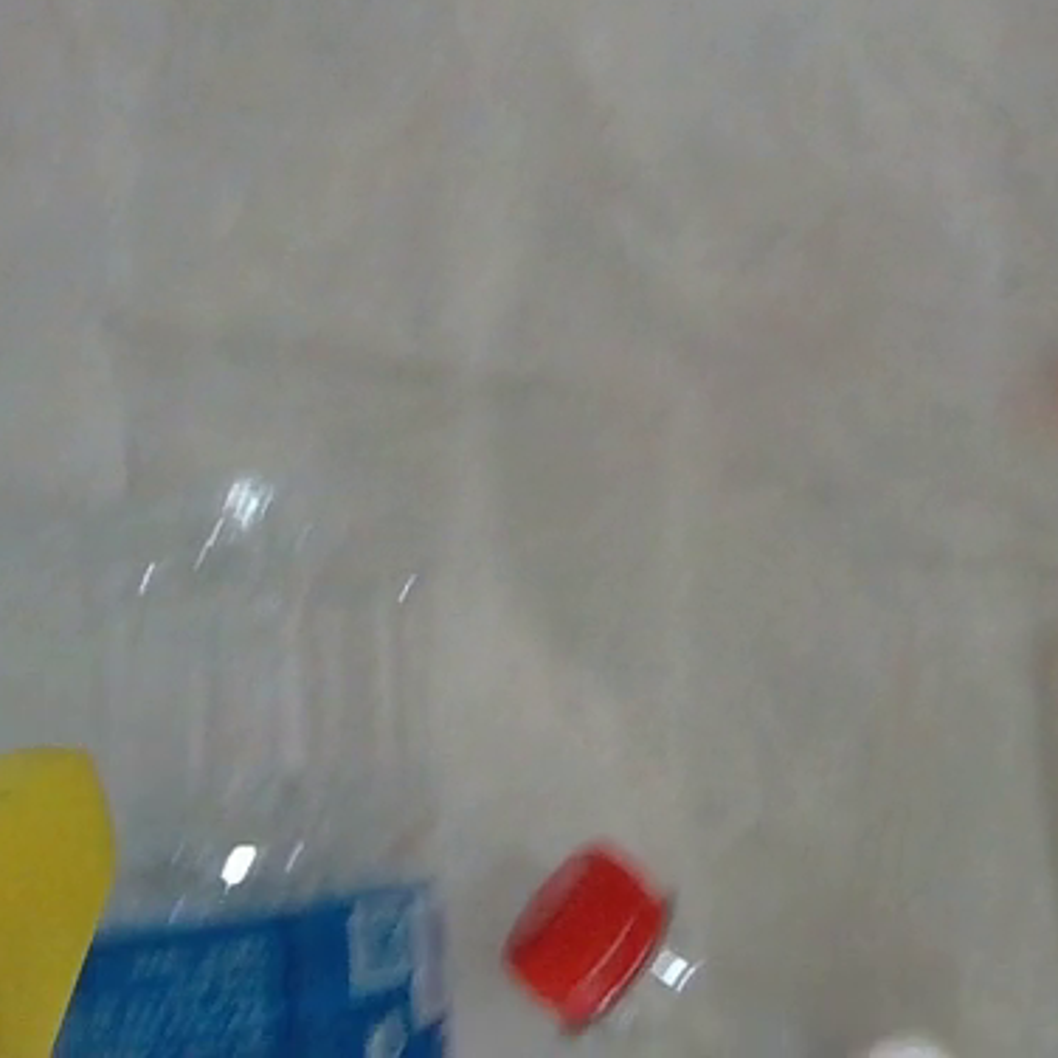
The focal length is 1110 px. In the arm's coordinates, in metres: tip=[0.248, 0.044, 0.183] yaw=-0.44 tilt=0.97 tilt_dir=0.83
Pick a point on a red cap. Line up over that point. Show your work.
Red cap: pixel (589, 935)
Spot straight below the gripper: (350, 873)
Error right in the picture ≈ 0.038 m
Error up in the picture ≈ -0.012 m
Picture right, in the arm's axes = (cos(yaw), sin(yaw)) = (cos(-0.44), sin(-0.44)) = (0.905, -0.426)
Picture up, in the arm's axes = (-sin(yaw), cos(yaw)) = (0.426, 0.905)
Move = error right * picture right + error up * picture up = 0.038 * (0.905, -0.426) + (-0.012) * (0.426, 0.905) = (0.029, -0.027) m
New position = tip + move = (0.248, 0.044) + (0.029, -0.027) = (0.277, 0.017) m
Length of the move = sqrt(0.029^2 + (-0.027)^2) = 0.040 m
Lined up already (within 0.02 m)? 0.040 >= 0.02, so no
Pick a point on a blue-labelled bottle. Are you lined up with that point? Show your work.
Blue-labelled bottle: pixel (249, 958)
Spot straight below the gripper: (350, 873)
Error right in the picture ≈ -0.019 m
Error up in the picture ≈ -0.016 m
Picture right, in the arm's axes = (cos(yaw), sin(yaw)) = (cos(-0.44), sin(-0.44)) = (0.905, -0.426)
Picture up, in the arm's axes = (-sin(yaw), cos(yaw)) = (0.426, 0.905)
Move = error right * picture right + error up * picture up = -0.019 * (0.905, -0.426) + (-0.016) * (0.426, 0.905) = (-0.024, -0.006) m
New position = tip + move = (0.248, 0.044) + (-0.024, -0.006) = (0.224, 0.038) m
Length of the move = sqrt((-0.024)^2 + (-0.006)^2) = 0.025 m
Lined up (within 0.02 m)? 0.025 >= 0.02, so no
